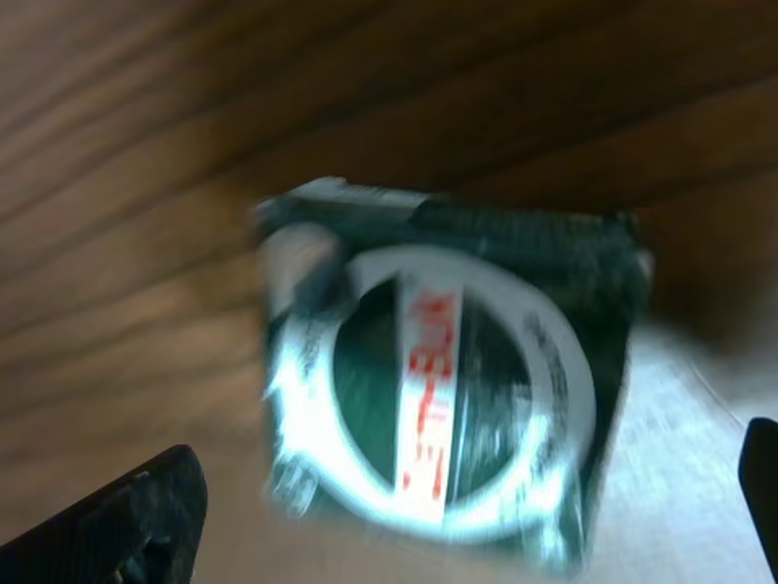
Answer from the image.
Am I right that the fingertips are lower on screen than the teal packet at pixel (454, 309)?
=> Yes.
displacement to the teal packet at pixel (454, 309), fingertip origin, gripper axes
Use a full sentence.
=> In the tool frame, the teal packet is offset from the fingertips by 0.1 centimeters left, 3.3 centimeters up and 0.5 centimeters forward.
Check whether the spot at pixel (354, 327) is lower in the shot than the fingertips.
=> No.
